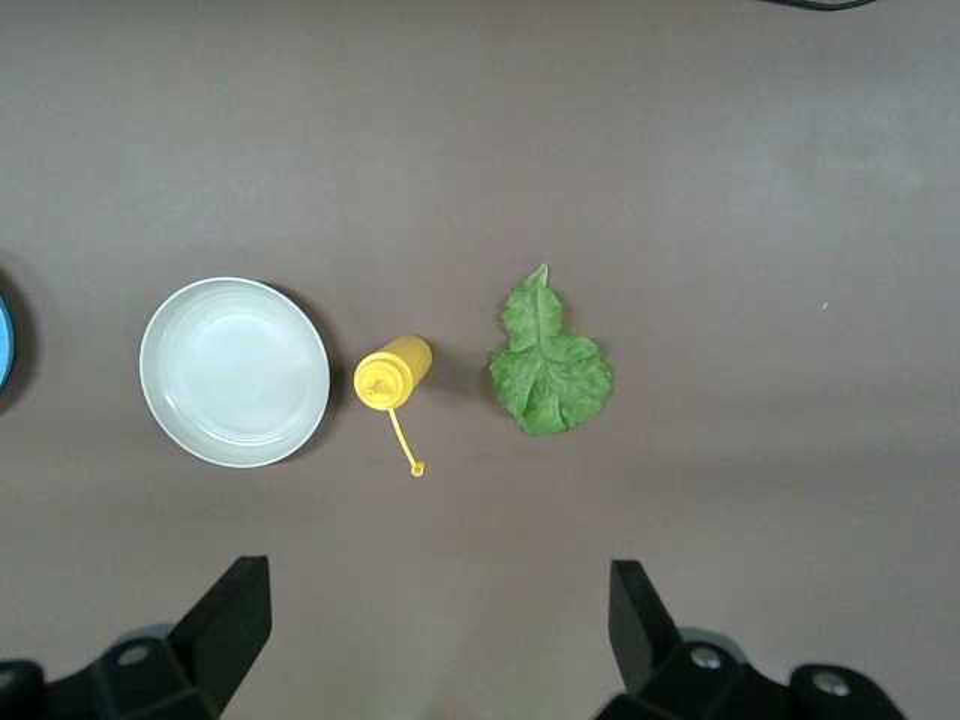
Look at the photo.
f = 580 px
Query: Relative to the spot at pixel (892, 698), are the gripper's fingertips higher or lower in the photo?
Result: Higher.
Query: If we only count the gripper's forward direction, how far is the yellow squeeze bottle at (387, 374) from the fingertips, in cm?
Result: 29.0 centimetres.
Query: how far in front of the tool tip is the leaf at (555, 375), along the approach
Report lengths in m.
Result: 0.419 metres.
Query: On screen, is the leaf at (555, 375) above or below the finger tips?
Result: Above.
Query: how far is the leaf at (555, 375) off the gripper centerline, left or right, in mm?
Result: Right: 87 millimetres.
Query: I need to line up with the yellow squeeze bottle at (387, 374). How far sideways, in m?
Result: Left: 0.060 metres.
